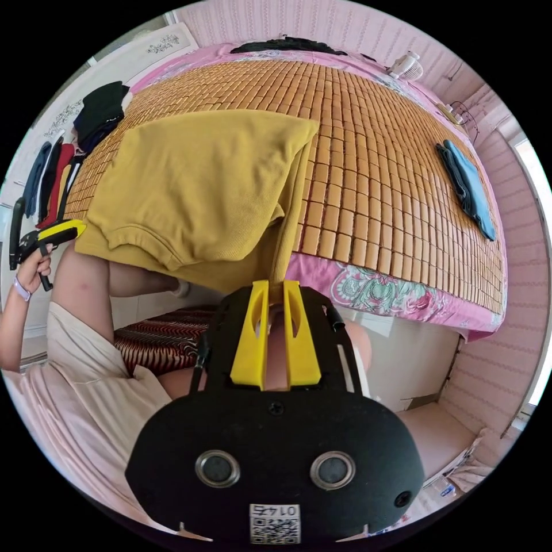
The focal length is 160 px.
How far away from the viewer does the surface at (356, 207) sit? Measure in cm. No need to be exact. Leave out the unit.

21

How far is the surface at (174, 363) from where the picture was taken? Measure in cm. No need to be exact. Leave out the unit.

22

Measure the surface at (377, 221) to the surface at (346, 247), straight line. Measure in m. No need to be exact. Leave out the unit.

0.08

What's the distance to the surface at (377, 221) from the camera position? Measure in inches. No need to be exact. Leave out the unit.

8

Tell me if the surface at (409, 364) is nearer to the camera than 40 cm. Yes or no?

No

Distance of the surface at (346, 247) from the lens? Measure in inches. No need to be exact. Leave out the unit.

8

